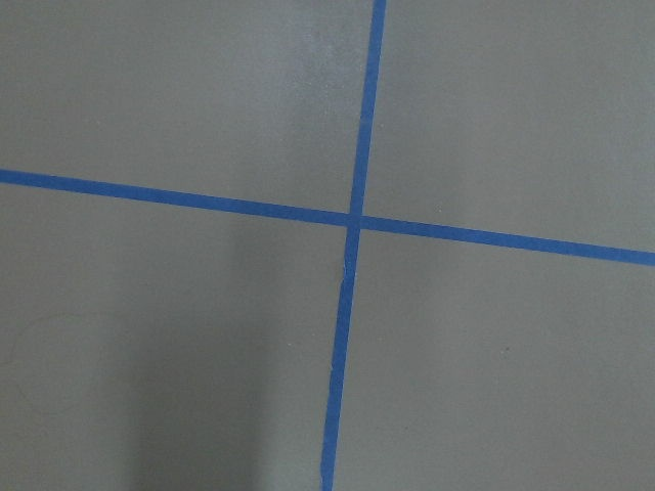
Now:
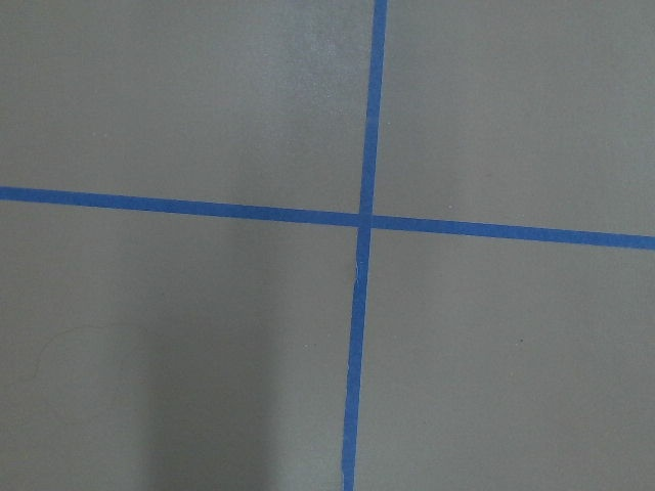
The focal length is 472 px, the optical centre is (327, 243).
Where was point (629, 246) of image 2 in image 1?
[618, 258]
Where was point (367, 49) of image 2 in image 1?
[365, 52]
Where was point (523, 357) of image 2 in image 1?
[509, 365]
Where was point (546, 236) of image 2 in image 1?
[535, 245]
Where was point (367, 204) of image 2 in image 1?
[358, 204]
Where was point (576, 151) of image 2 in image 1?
[568, 162]
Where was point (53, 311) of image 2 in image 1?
[34, 297]
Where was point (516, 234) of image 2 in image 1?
[505, 241]
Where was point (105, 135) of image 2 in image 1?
[99, 124]
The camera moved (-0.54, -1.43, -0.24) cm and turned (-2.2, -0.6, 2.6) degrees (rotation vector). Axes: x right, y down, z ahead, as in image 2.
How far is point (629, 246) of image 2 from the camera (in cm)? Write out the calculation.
Same point in image 1: (618, 258)
Lens distortion: small
With the camera's turn undone = (618, 258) rotated by (2.2, 0.6, -2.6) degrees = (625, 227)
Shift in y = 227 - 246 = -19 px
Pixels from centre = 227 - 243 = -16 px
Depth = (focal length * move down - pixels from centre * move ahead) / shift = (472 * (-1.43) - (-16) * (-0.24)) / (-19) = (-674.96 - 3.84) / (-19) = -678.8 / (-19) = 35.7 cm
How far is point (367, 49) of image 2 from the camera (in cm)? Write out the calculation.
Same point in image 1: (365, 52)
Lens distortion: small
With the camera's turn undone = (365, 52) rotated by (2.2, 0.6, -2.6) degrees = (361, 29)
Shift in y = 29 - 49 = -20 px
Pixels from centre = 29 - 243 = -214 px
Depth = (focal length * move down - pixels from centre * move ahead) / shift = (472 * (-1.43) - (-214) * (-0.24)) / (-20) = (-674.96 - 51.36) / (-20) = -726.32 / (-20) = 36.3 cm
